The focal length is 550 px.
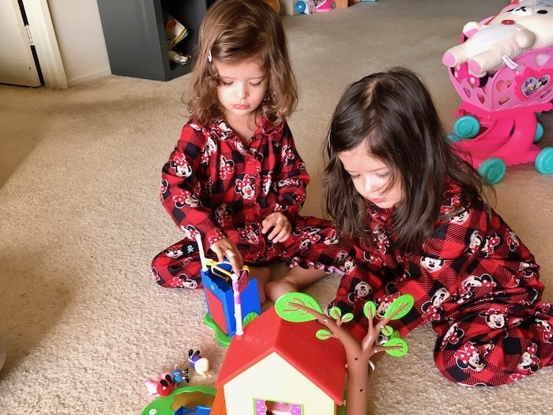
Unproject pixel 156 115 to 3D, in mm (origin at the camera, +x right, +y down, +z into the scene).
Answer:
(-396, -304, 1812)

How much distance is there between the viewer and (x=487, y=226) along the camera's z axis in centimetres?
85

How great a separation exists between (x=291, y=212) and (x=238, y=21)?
0.37 meters

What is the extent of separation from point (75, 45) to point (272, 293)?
1539 mm

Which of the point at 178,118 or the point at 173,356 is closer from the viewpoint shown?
the point at 173,356

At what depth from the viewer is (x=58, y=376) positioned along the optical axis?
0.87m

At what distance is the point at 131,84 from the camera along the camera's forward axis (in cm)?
208

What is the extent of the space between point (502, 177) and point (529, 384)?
26.0 inches

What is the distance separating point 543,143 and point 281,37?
911 mm

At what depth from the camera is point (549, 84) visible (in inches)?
52.3

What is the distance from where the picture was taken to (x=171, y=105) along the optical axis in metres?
1.88

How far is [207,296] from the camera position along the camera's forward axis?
3.11 feet

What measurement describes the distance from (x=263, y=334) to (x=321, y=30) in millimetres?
2210

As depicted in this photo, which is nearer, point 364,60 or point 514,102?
point 514,102

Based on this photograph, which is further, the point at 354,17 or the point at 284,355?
the point at 354,17

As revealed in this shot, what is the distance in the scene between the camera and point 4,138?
1675mm

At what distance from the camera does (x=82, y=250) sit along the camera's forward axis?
1172mm

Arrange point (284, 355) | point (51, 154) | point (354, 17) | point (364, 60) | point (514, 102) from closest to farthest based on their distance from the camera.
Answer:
point (284, 355) < point (514, 102) < point (51, 154) < point (364, 60) < point (354, 17)

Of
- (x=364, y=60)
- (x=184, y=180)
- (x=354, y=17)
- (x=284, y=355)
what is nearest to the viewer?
(x=284, y=355)

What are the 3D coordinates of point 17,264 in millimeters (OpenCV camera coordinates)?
(-534, 117, 1137)

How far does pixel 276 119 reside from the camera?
3.46ft

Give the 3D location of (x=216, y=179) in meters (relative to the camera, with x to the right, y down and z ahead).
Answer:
(-0.12, -0.05, 1.06)

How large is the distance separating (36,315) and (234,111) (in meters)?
0.52
